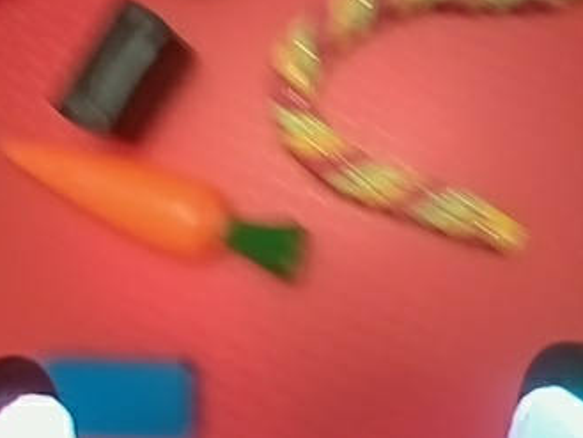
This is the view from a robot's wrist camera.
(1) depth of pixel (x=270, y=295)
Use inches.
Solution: 9 in
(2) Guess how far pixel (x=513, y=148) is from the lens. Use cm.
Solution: 23 cm
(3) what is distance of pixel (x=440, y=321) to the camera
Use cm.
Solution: 23 cm
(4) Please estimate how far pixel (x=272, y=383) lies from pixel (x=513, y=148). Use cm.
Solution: 13 cm
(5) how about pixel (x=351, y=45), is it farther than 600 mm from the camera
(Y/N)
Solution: N
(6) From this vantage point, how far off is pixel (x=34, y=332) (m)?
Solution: 0.24 m
